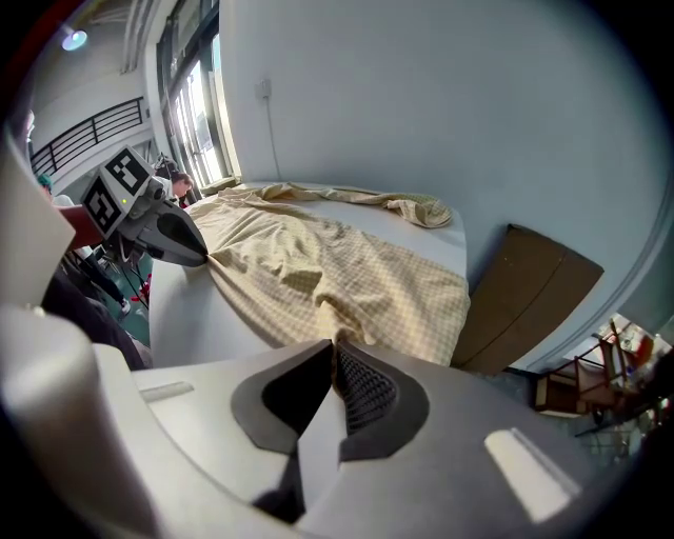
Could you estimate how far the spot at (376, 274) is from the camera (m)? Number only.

0.17

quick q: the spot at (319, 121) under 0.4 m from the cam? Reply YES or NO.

NO

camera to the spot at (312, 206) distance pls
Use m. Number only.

0.39

